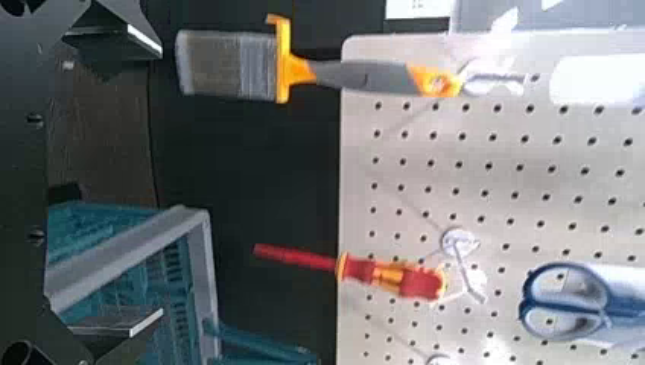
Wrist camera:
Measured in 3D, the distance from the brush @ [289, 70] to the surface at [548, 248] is 31.8 cm.
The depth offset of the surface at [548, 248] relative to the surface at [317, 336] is -12.2 cm.
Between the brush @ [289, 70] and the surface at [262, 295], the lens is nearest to the brush @ [289, 70].
